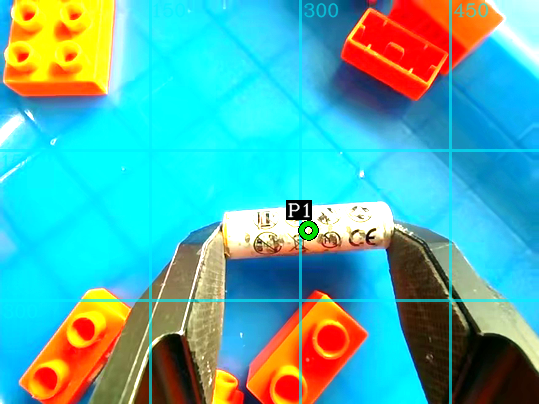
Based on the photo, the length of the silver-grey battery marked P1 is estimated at five centimetres.
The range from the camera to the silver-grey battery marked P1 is nine centimetres.
